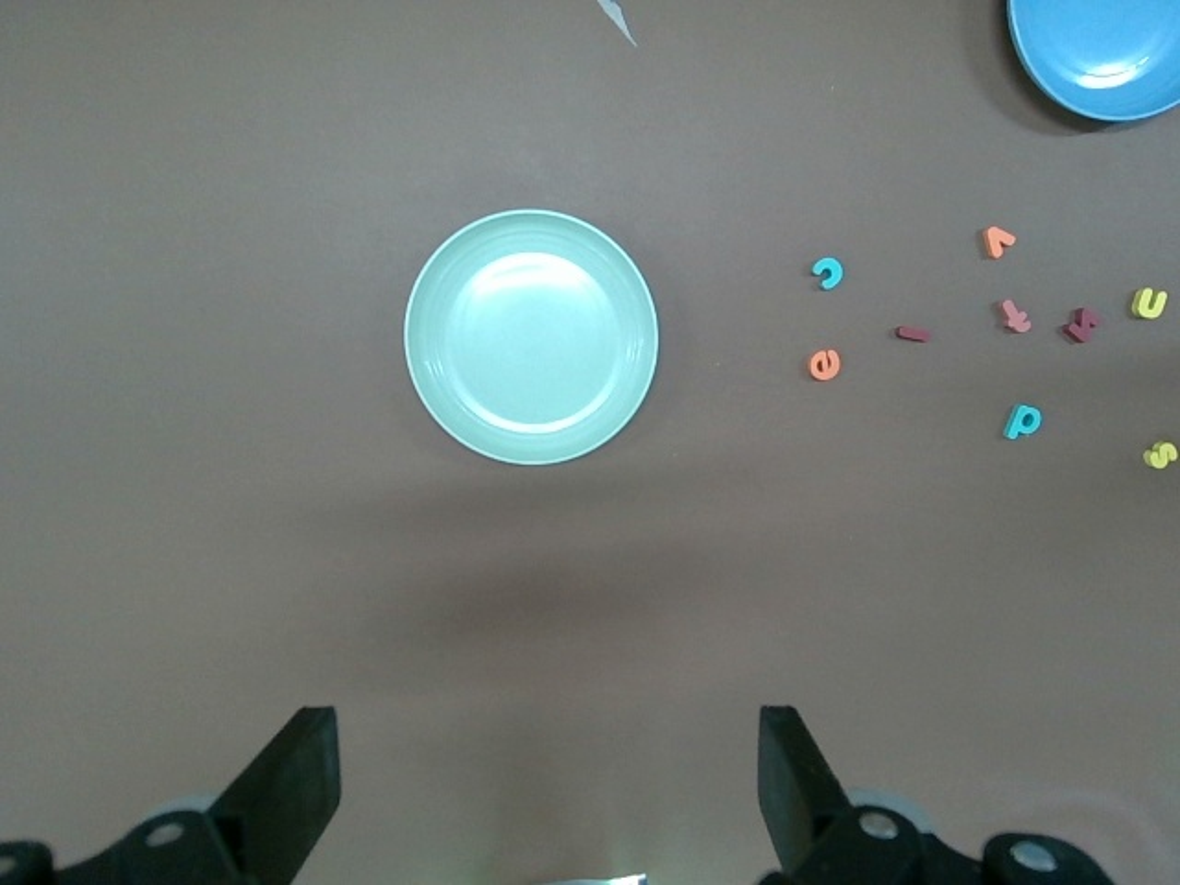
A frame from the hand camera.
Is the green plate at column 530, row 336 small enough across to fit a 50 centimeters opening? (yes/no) yes
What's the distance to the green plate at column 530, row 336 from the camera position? around 57.9 centimeters
